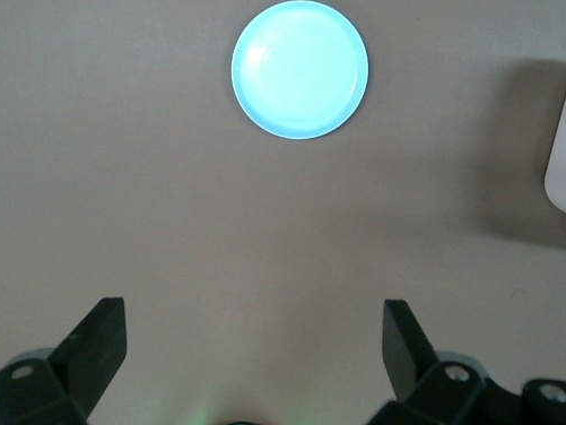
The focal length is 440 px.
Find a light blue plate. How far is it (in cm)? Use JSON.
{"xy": [298, 57], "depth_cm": 60.1}
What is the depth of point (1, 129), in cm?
65.0
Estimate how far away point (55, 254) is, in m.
0.676
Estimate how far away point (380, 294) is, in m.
0.656
